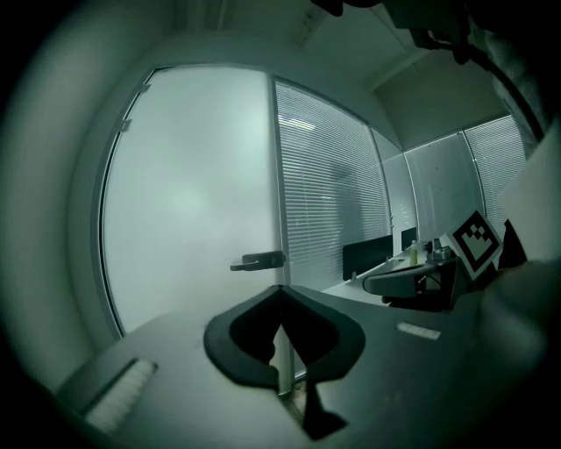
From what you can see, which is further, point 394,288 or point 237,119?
point 237,119

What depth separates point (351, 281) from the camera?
75.6cm

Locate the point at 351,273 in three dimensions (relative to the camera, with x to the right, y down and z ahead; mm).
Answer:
(467, 348, 782)

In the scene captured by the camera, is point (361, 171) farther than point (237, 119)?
Yes

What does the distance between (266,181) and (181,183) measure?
1.337 feet

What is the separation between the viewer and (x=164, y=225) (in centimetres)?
45.8

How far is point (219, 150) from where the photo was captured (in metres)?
0.575

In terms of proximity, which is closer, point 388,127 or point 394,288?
point 394,288

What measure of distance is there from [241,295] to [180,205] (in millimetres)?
489

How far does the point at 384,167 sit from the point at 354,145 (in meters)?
0.527

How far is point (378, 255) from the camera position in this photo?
933 mm

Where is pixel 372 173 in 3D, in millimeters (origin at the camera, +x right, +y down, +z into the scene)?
(911, -468, 1109)

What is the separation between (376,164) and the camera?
116.8 cm

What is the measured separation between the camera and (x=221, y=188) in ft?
1.865

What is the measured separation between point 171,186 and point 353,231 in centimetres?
112.0

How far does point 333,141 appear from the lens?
0.909 m

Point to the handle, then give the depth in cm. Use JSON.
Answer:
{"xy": [256, 260], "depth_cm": 50.9}

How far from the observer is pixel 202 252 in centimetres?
51.5
